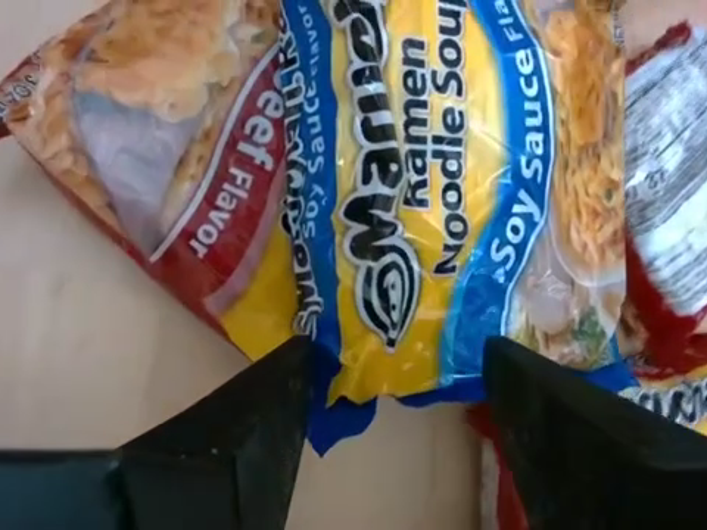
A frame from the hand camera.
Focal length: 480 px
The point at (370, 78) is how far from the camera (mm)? 100
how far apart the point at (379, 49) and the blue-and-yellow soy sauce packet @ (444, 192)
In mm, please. 33
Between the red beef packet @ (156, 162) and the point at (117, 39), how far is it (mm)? 31
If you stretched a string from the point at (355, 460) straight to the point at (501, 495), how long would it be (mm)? 55
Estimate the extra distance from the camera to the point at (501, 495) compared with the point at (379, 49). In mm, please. 64
